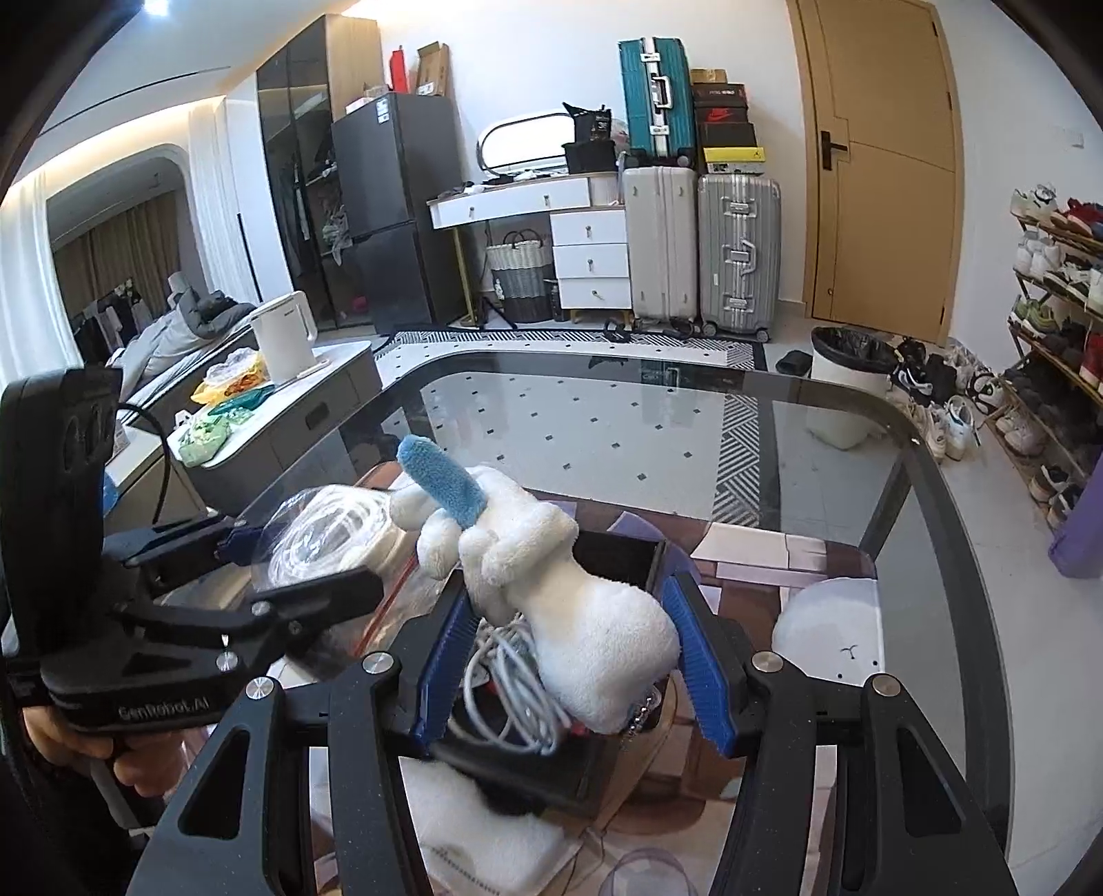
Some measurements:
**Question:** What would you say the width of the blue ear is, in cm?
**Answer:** approx. 1.2 cm

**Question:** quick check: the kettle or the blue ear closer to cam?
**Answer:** the blue ear

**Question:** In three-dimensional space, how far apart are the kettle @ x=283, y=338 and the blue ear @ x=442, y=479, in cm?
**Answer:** approx. 112.1 cm

